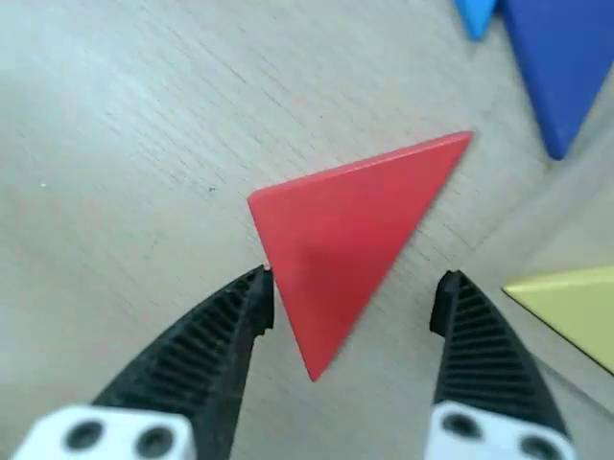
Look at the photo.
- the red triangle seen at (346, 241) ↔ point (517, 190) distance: 0.054 m
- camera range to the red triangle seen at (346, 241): 0.139 m
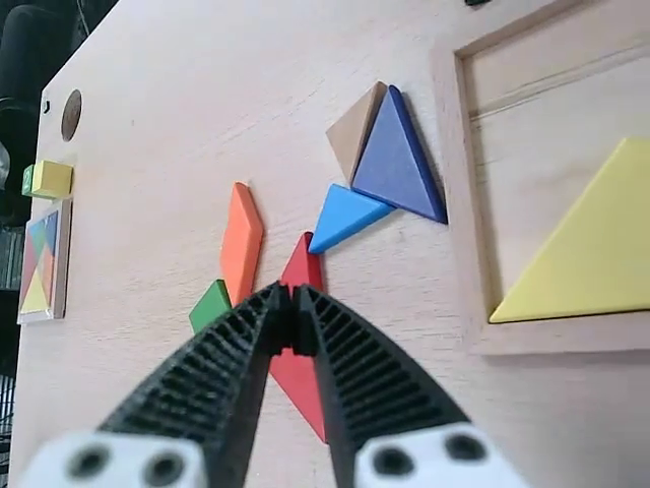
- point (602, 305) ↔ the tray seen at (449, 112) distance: 0.087 m
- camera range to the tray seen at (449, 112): 0.178 m
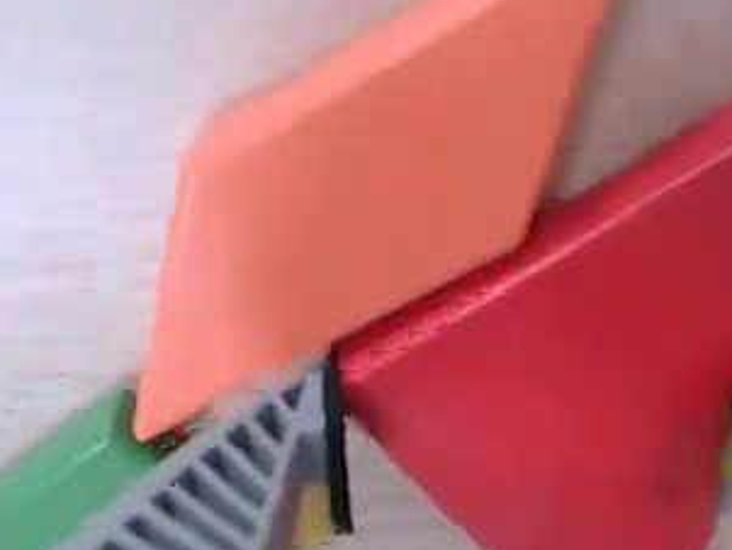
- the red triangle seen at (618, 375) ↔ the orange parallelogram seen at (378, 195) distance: 0.033 m
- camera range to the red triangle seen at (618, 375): 0.116 m
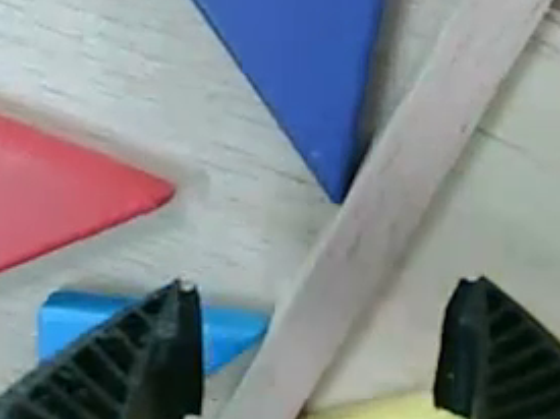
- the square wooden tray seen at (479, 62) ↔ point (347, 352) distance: 0.050 m
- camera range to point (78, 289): 0.149 m
